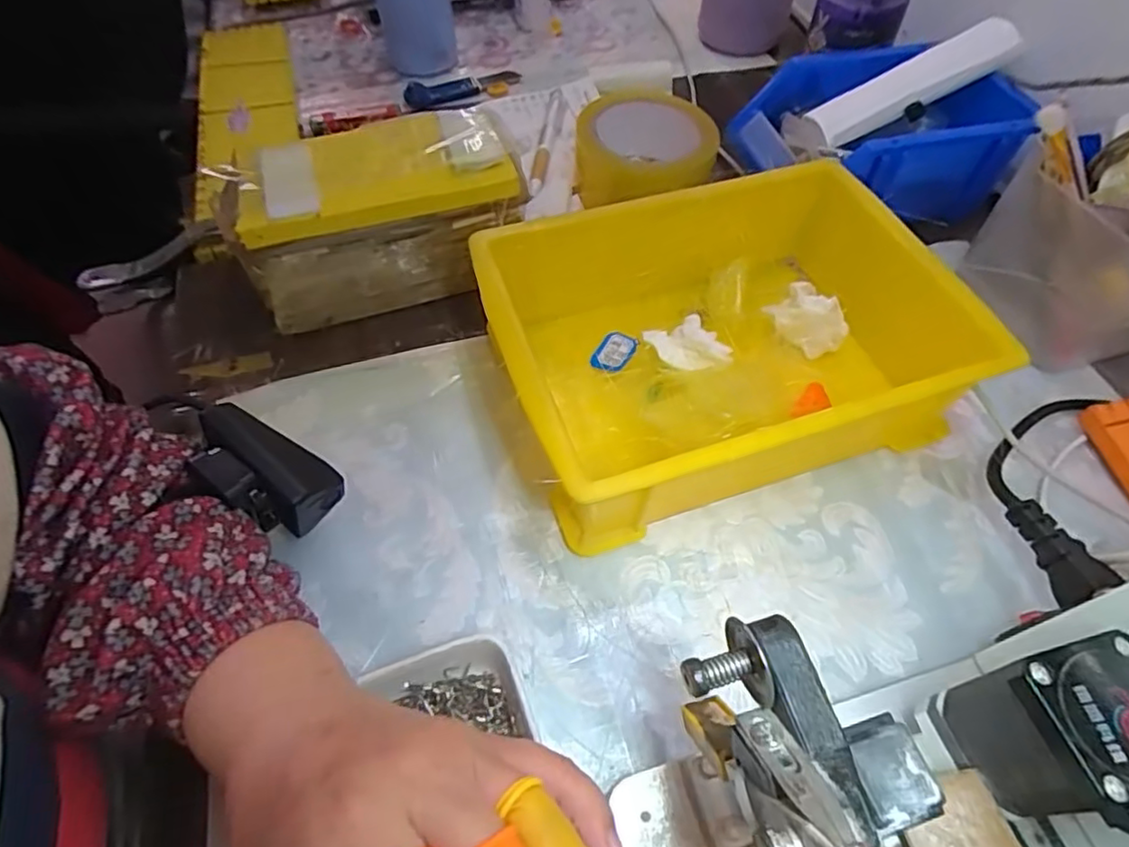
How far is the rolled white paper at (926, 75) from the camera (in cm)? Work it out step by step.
Endpoints: (821, 133), (1019, 31)
Actual span ≈ 16.0 cm
Span in the image = √((1019 - 821)² + (133 - 31)²) = 223 px
Focal length ≈ 630 px
Depth = focal length × actual span / span in the image = 630 × 16.0 / 223 = 45.2 cm
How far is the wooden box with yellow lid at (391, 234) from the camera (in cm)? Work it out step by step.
Endpoints: (234, 252), (526, 182)
Actual span ≈ 18.7 cm
Span in the image = √((526 - 234)² + (252 - 182)²) = 300 px
Depth = focal length × actual span / span in the image = 630 × 18.7 / 300 = 39.3 cm
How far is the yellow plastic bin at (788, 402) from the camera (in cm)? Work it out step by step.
Endpoints: (549, 497), (1020, 342)
Actual span ≈ 27.9 cm
Span in the image = √((1020 - 549)² + (497 - 342)²) = 496 px
Depth = focal length × actual span / span in the image = 630 × 27.9 / 496 = 35.4 cm
